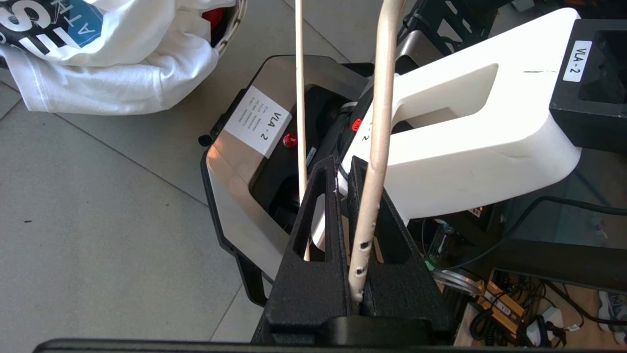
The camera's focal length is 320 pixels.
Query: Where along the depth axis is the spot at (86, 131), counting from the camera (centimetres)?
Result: 66 cm.
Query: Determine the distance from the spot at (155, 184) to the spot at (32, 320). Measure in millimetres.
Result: 333 mm.
